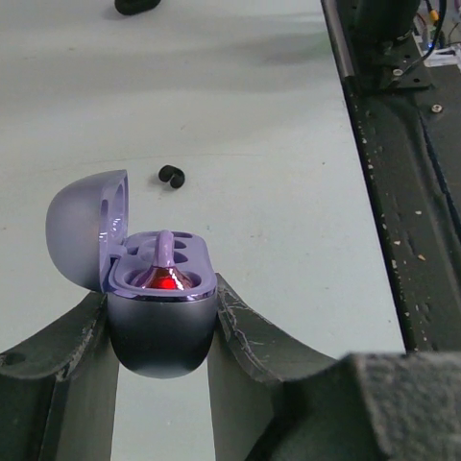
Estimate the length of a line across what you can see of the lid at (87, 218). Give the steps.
Physical span ≈ 2.8 cm
Opposite edges: (87, 177), (87, 288)
Span in pixels = 288 − 177 = 111 px
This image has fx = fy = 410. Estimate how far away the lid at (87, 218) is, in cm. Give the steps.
Depth = focal length × physical span / span in pixels = 410 × 2.8 / 111 = 10.3 cm
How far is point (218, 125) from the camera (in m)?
0.443
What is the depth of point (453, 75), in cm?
43.4
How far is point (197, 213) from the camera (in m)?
0.386
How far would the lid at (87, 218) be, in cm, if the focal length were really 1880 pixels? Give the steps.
Depth = focal length × physical span / span in pixels = 1880 × 2.8 / 111 = 47.4 cm
